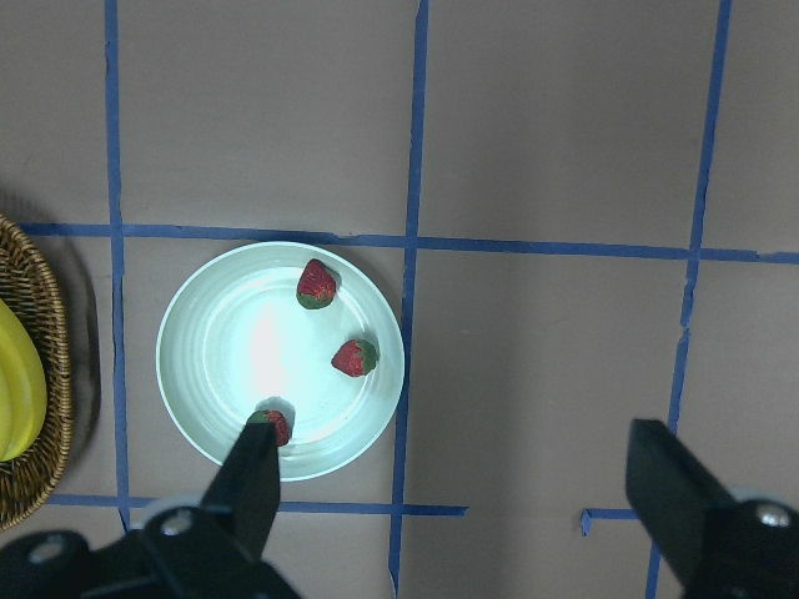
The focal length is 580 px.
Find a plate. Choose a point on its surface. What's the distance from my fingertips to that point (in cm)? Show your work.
Where the fingertips would meet: pixel (451, 439), depth ≈ 15.9 cm
Plate: pixel (239, 363), depth ≈ 47.9 cm
Forward = object depth − fingertip depth = 47.9 − 15.9 = 32.0 cm
Right of the fingertips ≈ -15.1 cm
Down from the fingertips ≈ 1.6 cm
Distance = √(forward² + right² + down²) = √(32.0² + (-15.1)² + 1.6²) = 35.4 cm
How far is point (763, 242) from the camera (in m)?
0.487
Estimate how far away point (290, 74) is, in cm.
44.8
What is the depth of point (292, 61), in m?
0.447
